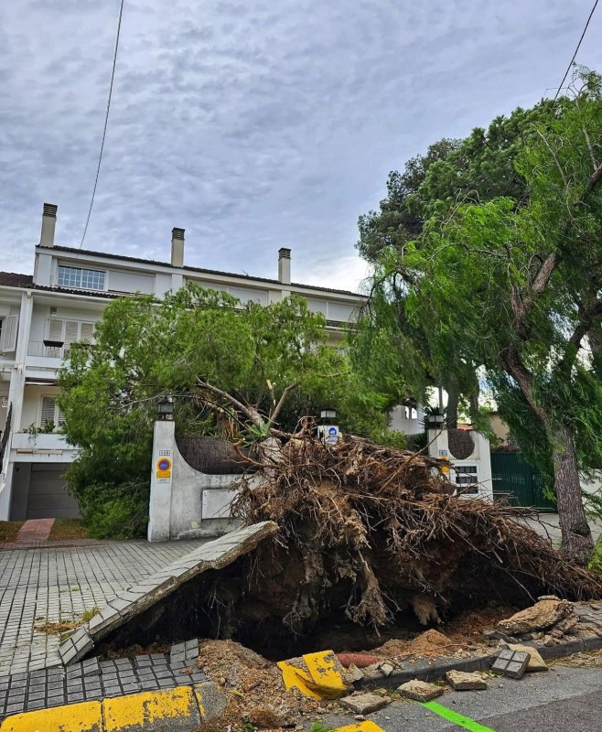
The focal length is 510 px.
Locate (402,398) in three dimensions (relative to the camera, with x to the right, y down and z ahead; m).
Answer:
(3.99, 1.28, 20.28)

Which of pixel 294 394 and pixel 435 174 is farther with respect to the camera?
pixel 435 174

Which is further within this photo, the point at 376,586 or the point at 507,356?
the point at 507,356

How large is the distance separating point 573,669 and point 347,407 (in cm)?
1116

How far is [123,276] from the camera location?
83.8 feet

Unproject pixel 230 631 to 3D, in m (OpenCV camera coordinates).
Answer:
(-0.72, 2.69, 5.21)

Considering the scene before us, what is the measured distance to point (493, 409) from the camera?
9.28 m

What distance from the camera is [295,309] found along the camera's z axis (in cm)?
1528

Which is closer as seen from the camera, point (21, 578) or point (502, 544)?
point (502, 544)

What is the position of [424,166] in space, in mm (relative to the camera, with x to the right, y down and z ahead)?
(5760, -9289, 23906)

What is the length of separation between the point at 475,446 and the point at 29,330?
725 inches

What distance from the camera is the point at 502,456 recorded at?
60.7 ft

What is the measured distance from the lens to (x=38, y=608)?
633 cm

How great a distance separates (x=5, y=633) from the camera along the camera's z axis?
5.33 metres

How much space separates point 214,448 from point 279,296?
622 inches

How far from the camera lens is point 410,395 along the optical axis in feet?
57.1

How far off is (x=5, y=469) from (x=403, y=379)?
13.3 m

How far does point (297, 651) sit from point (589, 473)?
5.52m

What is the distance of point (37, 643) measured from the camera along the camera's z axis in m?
4.95

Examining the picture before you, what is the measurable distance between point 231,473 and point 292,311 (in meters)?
5.01

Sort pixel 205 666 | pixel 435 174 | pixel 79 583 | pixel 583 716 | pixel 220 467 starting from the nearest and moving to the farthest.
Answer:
pixel 583 716, pixel 205 666, pixel 79 583, pixel 220 467, pixel 435 174

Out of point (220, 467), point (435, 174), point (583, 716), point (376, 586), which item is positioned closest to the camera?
point (583, 716)

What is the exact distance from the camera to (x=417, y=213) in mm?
21359
